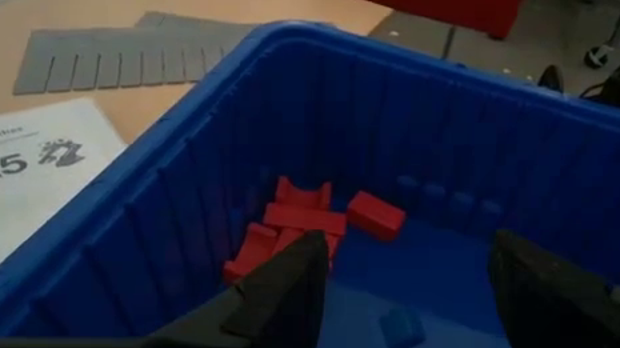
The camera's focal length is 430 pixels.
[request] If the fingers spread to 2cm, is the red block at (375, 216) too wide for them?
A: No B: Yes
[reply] B
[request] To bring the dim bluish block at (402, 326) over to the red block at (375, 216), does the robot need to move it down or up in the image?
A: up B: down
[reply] A
